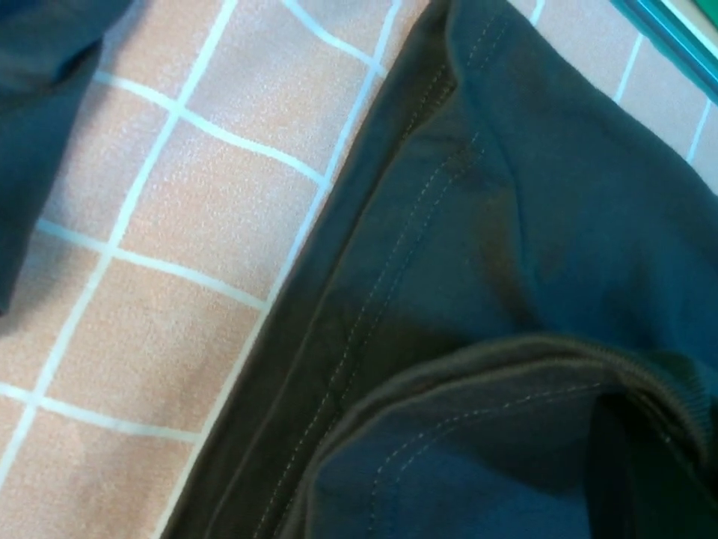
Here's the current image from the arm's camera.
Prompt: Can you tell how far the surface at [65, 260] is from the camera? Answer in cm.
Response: 16.0 cm

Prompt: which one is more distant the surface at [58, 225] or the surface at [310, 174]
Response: The surface at [310, 174]

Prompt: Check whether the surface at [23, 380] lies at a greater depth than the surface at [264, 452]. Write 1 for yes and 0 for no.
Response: 0

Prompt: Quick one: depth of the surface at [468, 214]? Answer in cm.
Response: 21.0 cm

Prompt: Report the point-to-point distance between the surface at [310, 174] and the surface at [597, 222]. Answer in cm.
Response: 11.2 cm

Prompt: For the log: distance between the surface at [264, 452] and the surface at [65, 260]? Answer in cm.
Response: 7.0 cm

